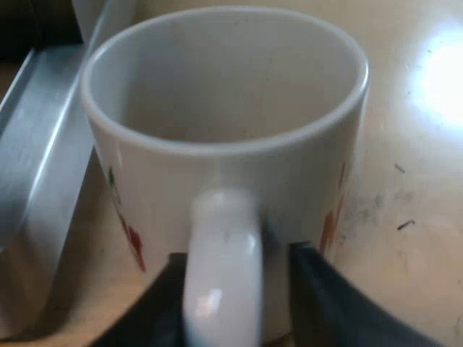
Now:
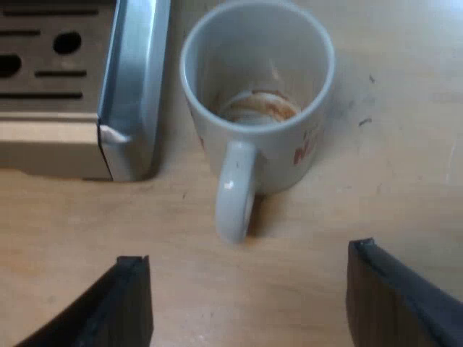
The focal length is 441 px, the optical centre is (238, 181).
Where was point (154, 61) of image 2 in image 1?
[69, 135]
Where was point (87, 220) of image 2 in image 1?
out of view
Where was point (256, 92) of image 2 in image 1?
hidden
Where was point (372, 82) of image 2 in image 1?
[402, 173]
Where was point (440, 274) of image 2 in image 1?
out of view
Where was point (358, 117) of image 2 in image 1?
[393, 219]
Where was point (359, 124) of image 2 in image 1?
[399, 228]
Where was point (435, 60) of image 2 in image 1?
out of view
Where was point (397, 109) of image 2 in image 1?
[449, 206]
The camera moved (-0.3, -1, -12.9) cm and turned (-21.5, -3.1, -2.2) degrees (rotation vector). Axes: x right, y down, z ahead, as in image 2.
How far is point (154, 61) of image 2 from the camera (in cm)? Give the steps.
Match in image 1: (69, 135)
Lens distortion: small
With the camera's turn undone = (69, 135) rotated by (21.5, 3.1, 2.2) degrees = (83, -52)
Parallax in y = -52 - 61 = -113 px
Pixels from centre = -52 - 181 = -233 px
Depth = (focal length * move down - pixels from centre * move ahead) / parallax = (441 * (-1) - (-233) * (-12.9)) / (-113) = (-441 - 3005.7) / (-113) = -3446.7 / (-113) = 30.5 cm
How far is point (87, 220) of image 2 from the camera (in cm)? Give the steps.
Match in image 1: out of view, so can't triangulate
Estimated depth: about 30.9 cm
